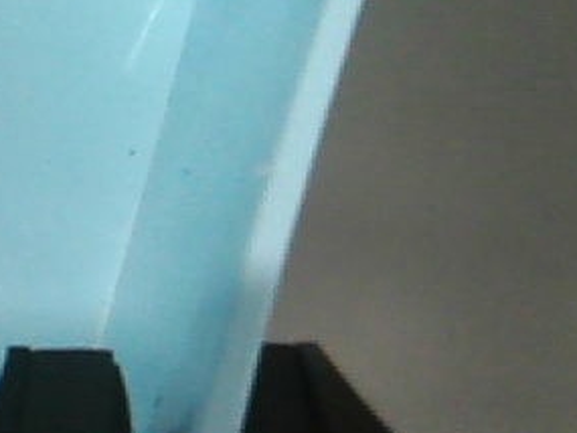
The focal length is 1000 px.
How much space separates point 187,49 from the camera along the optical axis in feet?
0.705

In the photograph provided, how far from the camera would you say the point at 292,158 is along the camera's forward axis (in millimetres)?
115

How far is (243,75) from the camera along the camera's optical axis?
156 millimetres

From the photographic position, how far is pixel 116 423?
0.098 m

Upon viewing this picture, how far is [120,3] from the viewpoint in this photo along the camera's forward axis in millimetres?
217

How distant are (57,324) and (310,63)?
10.2 centimetres

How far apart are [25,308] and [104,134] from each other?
0.134ft

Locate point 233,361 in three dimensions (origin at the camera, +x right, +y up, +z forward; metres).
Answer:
(-0.006, -0.014, 0.102)

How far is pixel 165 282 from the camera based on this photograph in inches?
6.22

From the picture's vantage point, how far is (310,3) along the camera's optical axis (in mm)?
131

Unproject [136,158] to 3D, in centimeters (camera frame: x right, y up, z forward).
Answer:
(-3.2, 1.2, 21.2)

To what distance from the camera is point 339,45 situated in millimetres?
119

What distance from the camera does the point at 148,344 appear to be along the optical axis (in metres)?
0.150

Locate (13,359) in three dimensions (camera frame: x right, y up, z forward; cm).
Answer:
(-2.9, -1.5, 10.5)
